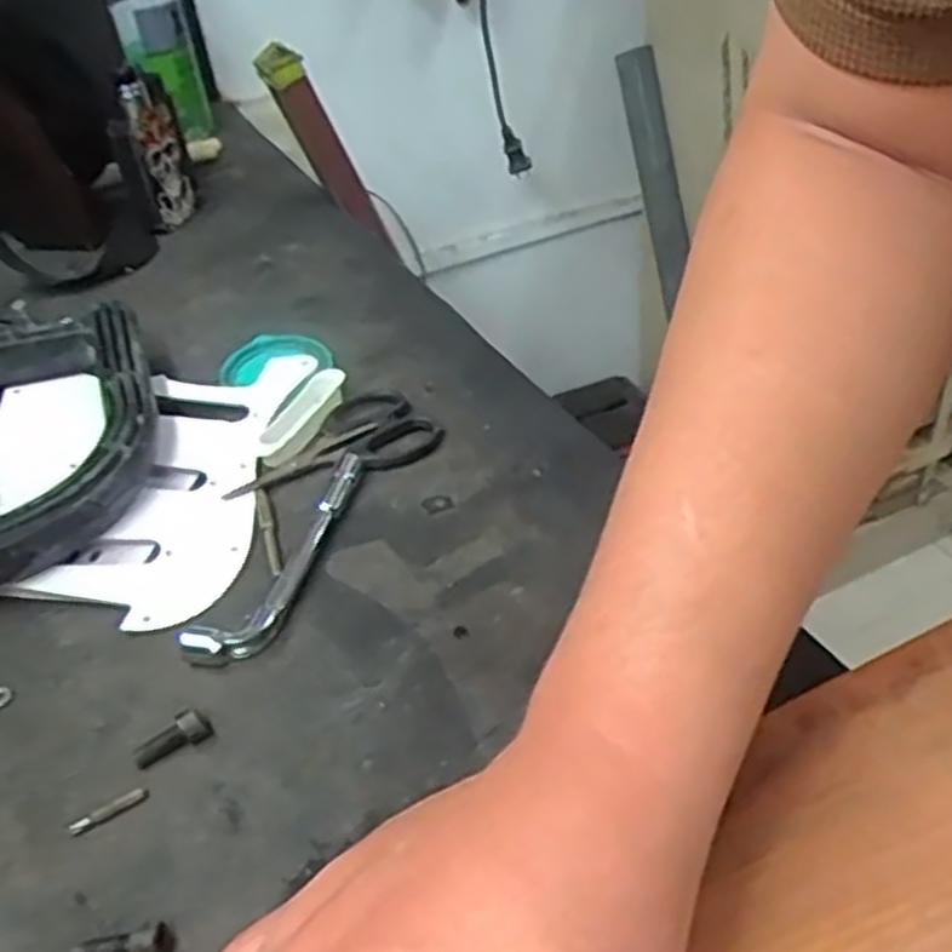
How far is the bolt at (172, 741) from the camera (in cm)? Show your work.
Edge pixels: (133, 755), (209, 719)
True size parallel to the image plane ≈ 3.2 cm
Size in the image = √((209 - 133)² + (755 - 719)²) = 84 px
Focal length ≈ 960 px
Depth = focal length × true size / size in the image = 960 × 3.2 / 84 = 36.6 cm
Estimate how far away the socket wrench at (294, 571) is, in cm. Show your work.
Edge pixels: (364, 467), (187, 660)
True size parallel to the image plane ≈ 11.9 cm
Size in the image = √((364 - 187)² + (660 - 467)²) = 262 px
Depth = focal length × true size / size in the image = 960 × 11.9 / 262 = 43.6 cm
